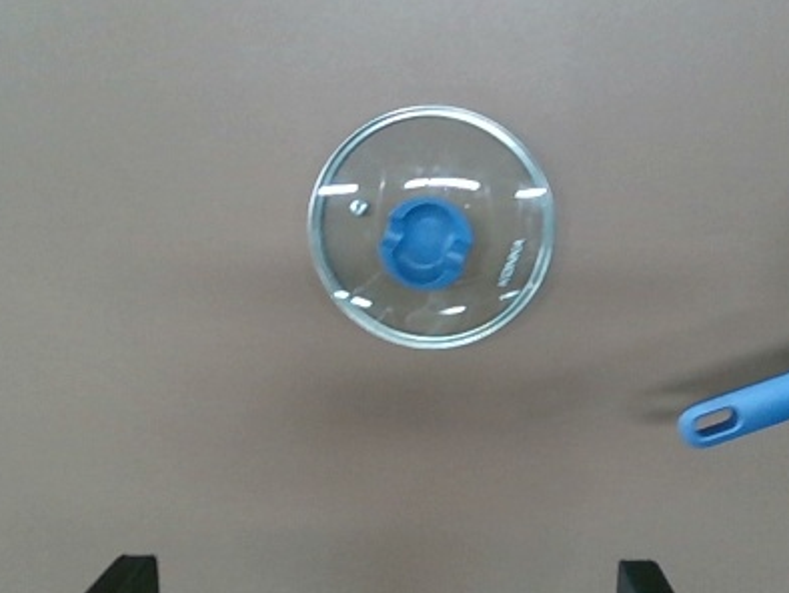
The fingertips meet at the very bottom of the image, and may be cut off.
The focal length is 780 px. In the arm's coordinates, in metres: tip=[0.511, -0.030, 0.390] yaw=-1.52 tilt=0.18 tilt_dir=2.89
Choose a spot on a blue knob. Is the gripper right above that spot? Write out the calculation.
Blue knob: pixel (427, 241)
Going straight down, the gripper lands at: (453, 237)
Error right in the picture ≈ -0.016 m
Error up in the picture ≈ -0.002 m
Picture right, in the arm's axes = (cos(yaw), sin(yaw)) = (cos(-1.52), sin(-1.52)) = (0.051, -0.999)
Picture up, in the arm's axes = (-sin(yaw), cos(yaw)) = (0.999, 0.051)
Move = error right × picture right + error up × picture up = -0.016 × (0.051, -0.999) + (-0.002) × (0.999, 0.051) = (-0.003, 0.016) m
New position = tip + move = (0.511, -0.030) + (-0.003, 0.016) = (0.508, -0.014) m
Distance to move = √((-0.003)² + 0.016²) = 0.016 m
Lined up (within 0.02 m)? 0.016 < 0.02, so yes
